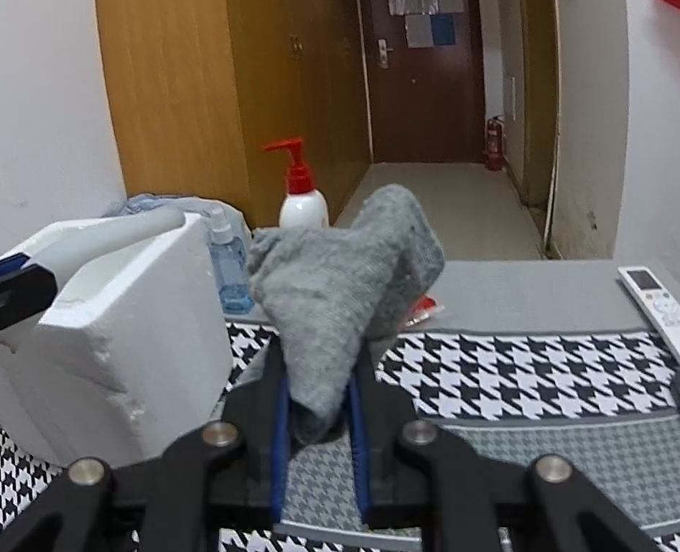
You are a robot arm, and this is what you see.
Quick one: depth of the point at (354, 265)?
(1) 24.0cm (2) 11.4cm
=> 2
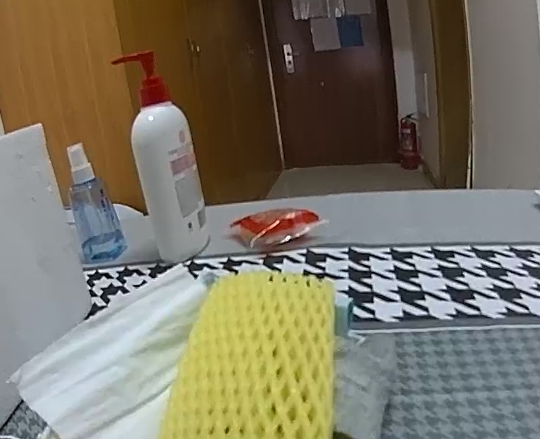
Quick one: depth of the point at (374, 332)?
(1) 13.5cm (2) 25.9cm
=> 2
